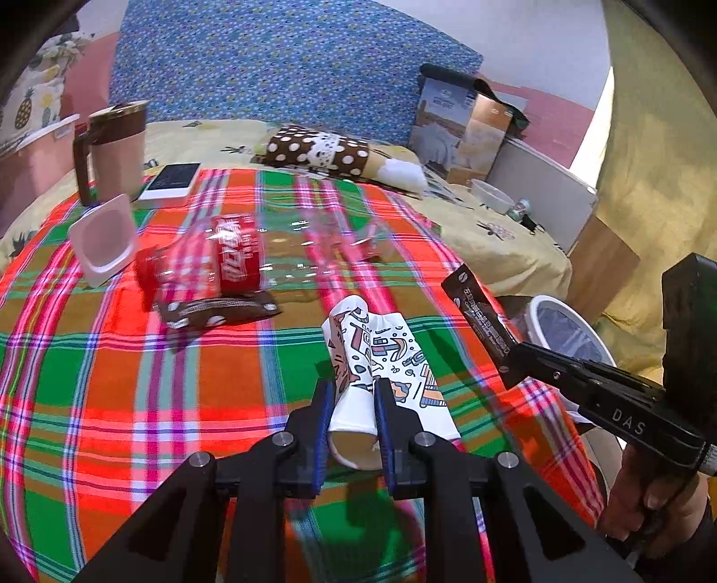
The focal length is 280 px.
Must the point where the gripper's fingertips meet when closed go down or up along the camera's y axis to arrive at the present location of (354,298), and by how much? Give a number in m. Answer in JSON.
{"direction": "up", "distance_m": 0.044}

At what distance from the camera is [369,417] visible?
9.6cm

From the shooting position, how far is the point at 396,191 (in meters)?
0.742

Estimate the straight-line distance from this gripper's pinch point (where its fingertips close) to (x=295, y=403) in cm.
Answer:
4.8

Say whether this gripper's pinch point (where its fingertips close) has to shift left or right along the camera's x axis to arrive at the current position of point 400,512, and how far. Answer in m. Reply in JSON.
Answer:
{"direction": "right", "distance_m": 0.024}

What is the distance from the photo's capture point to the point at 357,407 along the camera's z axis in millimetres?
99

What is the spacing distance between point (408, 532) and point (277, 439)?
10.0 centimetres

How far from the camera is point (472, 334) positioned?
0.250m

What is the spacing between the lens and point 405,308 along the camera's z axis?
24.5 centimetres

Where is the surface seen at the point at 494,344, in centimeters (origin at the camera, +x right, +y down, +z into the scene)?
(9.5, 2.0, 17.2)

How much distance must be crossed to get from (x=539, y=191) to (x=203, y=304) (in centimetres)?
142.8

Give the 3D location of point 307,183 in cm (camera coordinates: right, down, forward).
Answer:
(-6.9, -18.8, 35.9)

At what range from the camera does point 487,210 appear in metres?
0.995

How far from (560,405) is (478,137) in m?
1.271

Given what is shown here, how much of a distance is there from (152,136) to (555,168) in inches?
67.64

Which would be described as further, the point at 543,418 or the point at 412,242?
the point at 412,242

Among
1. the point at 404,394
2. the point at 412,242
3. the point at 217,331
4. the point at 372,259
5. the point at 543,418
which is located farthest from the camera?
the point at 412,242

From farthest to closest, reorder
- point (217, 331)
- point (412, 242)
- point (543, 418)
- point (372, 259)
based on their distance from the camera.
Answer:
point (412, 242) > point (372, 259) > point (543, 418) > point (217, 331)

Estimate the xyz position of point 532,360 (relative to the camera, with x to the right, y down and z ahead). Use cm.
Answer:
(11.2, 2.9, 14.9)

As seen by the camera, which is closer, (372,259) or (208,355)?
(208,355)

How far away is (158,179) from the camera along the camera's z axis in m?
0.282

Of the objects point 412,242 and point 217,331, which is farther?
point 412,242

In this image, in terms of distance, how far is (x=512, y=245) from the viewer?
2.547 feet

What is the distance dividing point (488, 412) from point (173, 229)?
33.6 centimetres

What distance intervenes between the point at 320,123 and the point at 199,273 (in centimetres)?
132.8

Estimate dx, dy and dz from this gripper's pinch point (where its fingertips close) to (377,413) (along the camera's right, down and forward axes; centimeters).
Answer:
(0.8, 0.1, -3.4)

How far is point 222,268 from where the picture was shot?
0.532ft
